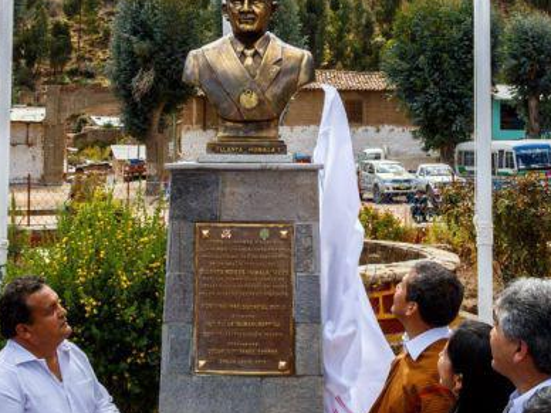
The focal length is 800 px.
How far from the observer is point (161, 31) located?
89.0 ft

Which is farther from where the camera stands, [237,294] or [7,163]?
[7,163]

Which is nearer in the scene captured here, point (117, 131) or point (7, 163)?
point (7, 163)

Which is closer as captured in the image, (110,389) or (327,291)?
(327,291)

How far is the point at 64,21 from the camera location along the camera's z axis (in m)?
57.8

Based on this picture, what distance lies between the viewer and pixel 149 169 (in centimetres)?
2790

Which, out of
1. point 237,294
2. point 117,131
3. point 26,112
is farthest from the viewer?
point 117,131

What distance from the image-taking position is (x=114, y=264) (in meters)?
4.68

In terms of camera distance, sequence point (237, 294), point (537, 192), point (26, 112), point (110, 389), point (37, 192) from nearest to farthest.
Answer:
point (237, 294)
point (110, 389)
point (537, 192)
point (37, 192)
point (26, 112)

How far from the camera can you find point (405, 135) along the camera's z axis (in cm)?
3600

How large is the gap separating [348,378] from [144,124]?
80.2ft

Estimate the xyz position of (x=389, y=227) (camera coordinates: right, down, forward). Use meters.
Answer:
(1.70, 0.32, 11.94)

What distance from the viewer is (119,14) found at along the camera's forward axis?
2762 cm

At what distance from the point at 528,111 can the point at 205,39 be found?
1350 centimetres

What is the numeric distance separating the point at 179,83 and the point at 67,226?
2247cm

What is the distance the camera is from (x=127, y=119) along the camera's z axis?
27632 millimetres

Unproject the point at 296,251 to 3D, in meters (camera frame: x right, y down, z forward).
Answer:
(0.10, 0.22, 3.84)

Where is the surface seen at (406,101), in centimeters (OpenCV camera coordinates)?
(476, -381, 2921)

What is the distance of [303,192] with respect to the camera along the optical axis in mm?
3884

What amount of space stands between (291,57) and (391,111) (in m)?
32.2

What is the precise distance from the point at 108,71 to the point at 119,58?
1.98 feet

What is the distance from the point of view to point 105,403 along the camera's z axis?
3026 mm

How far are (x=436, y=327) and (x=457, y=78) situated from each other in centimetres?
2584
